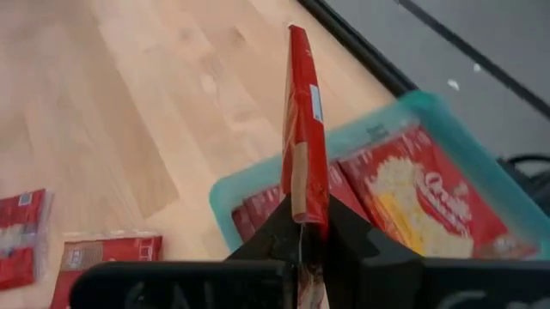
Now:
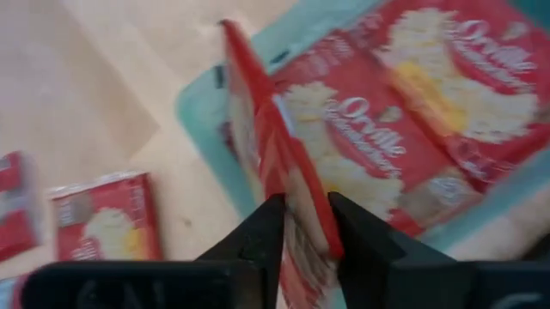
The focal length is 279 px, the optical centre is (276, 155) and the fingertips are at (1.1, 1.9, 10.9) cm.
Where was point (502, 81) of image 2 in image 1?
[451, 223]
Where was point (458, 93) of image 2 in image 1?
[421, 225]
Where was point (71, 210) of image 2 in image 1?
[81, 256]
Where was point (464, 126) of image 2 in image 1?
[423, 251]
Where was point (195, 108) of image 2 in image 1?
[219, 194]
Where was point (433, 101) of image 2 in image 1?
[403, 228]
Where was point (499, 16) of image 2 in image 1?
[452, 176]
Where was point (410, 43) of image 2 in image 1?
[390, 180]
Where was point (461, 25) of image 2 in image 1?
[426, 175]
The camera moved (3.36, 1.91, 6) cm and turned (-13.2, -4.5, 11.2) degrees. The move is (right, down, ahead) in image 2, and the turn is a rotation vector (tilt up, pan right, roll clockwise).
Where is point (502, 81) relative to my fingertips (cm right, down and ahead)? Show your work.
Match in image 1: (451, 223)
Lens distortion: small
With the camera's turn undone = (451, 223) rotated by (13.2, 4.5, -11.2) degrees = (484, 121)
Parallax in y = 121 − 81 = 40 px
Pixels from centre = 121 − 155 = -34 px
Depth = (focal length × move down − pixels from centre × move ahead) / parallax = (279 × 1.91 − (-34) × 6) / 40 = (532.89 − (-204)) / 40 = 736.89 / 40 = 18.4 cm
Right of the camera ≈ 15.1 cm
Down from the camera ≈ -4.9 cm
Offset = (right, down, depth) − fingertips = (15.1, -4.9, 18.4) − (1.1, 1.9, 10.9) = (14.0, -6.8, 7.5) cm
Would closing now pinch that exact spot? no
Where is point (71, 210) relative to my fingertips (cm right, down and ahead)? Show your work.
Match in image 1: (81, 256)
Lens distortion: small
With the camera's turn undone = (81, 256) rotated by (13.2, 4.5, -11.2) degrees = (138, 215)
Parallax in x = 138 − 71 = 67 px
Pixels from centre = 138 − 276 = -138 px
Depth = (focal length × move right − pixels from centre × move ahead) / parallax = (279 × 3.36 − (-138) × 6) / 67 = (937.44 − (-828)) / 67 = 1765.44 / 67 = 26.3 cm
Right of the camera ≈ -19.6 cm
Down from the camera ≈ 5.3 cm
Offset = (right, down, depth) − fingertips = (-19.6, 5.3, 26.3) − (1.1, 1.9, 10.9) = (-20.7, 3.4, 15.4) cm
Would closing now pinch that exact spot? no
